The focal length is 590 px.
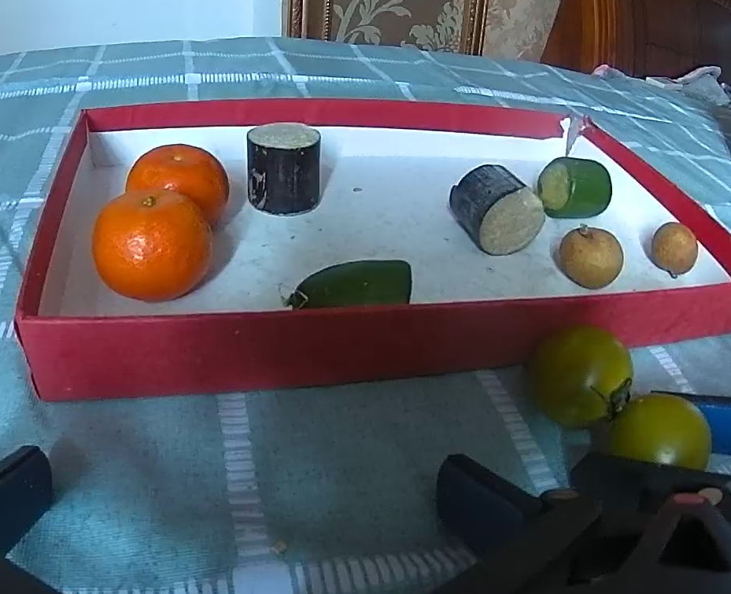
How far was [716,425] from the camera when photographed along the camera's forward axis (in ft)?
0.56

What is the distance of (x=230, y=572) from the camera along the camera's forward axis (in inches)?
4.98

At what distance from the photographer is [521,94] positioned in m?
0.54

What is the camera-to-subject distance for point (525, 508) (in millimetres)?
104

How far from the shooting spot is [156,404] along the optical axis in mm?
167

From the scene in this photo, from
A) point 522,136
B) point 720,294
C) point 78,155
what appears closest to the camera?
point 720,294

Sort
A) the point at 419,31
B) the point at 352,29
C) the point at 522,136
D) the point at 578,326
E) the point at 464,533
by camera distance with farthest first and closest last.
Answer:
the point at 419,31, the point at 352,29, the point at 522,136, the point at 578,326, the point at 464,533

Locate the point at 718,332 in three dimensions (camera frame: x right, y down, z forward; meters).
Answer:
(0.170, 0.015, 0.243)

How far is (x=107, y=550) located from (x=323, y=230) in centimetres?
17.1

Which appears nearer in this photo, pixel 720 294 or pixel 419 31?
pixel 720 294

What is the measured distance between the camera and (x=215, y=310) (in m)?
0.20

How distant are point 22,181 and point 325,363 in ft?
0.70

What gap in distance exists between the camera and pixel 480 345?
190 mm

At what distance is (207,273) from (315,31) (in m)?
0.71

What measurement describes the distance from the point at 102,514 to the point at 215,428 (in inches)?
1.71

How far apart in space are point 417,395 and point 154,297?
3.76 inches

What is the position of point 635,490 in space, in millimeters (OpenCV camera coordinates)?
(69, 46, 129)

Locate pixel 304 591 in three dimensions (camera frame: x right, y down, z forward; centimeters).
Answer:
(-1.2, 6.9, 12.5)

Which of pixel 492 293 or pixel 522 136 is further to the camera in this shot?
pixel 522 136

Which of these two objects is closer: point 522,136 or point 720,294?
point 720,294

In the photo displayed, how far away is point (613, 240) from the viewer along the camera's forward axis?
0.25m

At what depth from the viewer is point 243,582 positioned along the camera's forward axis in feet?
0.41

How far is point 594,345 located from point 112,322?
14.4 centimetres
